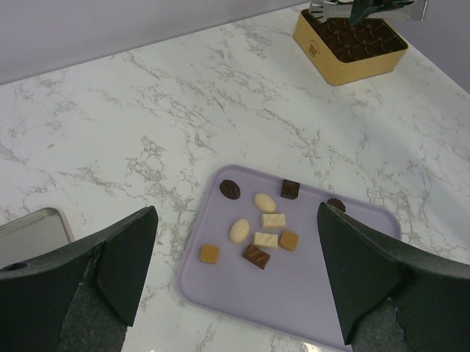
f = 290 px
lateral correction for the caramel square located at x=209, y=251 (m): left: 0.04
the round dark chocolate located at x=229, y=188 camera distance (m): 0.45
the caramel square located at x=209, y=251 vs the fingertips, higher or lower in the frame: lower
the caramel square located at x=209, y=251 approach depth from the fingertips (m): 0.10
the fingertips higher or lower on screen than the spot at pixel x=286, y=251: higher
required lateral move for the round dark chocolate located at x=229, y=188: left
